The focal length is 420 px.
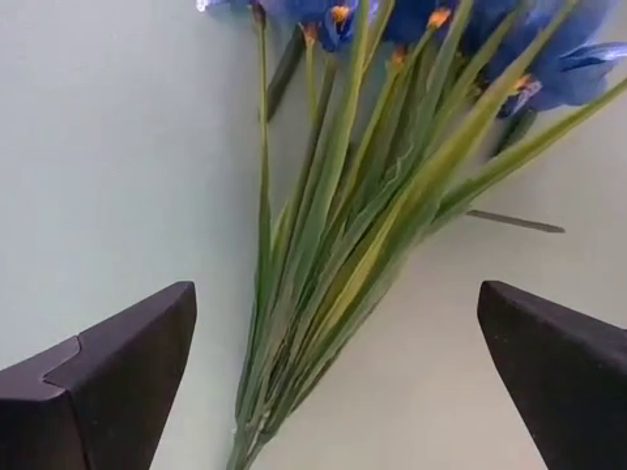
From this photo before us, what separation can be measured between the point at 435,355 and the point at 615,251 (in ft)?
0.207

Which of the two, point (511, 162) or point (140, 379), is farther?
point (511, 162)

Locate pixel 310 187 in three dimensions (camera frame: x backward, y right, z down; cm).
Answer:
(-11.1, -0.1, -1.2)

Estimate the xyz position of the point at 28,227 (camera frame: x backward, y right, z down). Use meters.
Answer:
(-0.137, -0.094, -0.002)

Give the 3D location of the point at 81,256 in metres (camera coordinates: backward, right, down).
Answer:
(-0.138, -0.076, 0.007)

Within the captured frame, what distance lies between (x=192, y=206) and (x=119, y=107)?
0.037 metres

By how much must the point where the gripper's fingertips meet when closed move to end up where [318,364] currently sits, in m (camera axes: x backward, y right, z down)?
(-0.017, -0.008, 0.021)

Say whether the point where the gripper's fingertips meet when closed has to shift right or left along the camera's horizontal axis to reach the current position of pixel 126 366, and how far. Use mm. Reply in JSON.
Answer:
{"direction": "left", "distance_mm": 41}

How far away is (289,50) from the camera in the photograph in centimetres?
11.9

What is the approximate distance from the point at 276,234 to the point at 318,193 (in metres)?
0.025

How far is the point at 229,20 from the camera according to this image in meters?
0.119

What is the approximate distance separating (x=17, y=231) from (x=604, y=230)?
0.607 ft

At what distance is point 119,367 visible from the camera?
0.070m

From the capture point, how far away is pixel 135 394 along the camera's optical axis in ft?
0.249

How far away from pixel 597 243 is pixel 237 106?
0.116 m

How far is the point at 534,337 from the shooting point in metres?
0.086

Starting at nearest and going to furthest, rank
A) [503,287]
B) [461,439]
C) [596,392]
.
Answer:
1. [596,392]
2. [503,287]
3. [461,439]

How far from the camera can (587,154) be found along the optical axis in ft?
0.401

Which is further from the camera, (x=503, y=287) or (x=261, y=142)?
(x=261, y=142)

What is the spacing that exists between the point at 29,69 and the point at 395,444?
6.66 inches

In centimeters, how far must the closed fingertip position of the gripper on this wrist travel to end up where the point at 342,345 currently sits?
3.3

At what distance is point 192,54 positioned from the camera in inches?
4.80

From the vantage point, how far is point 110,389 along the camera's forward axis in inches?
2.68

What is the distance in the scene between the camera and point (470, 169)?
0.122m

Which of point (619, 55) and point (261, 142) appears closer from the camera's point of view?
point (619, 55)

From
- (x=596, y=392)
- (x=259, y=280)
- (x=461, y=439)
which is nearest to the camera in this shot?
(x=596, y=392)

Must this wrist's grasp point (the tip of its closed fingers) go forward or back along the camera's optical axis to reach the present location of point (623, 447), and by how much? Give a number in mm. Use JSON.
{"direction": "back", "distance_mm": 43}
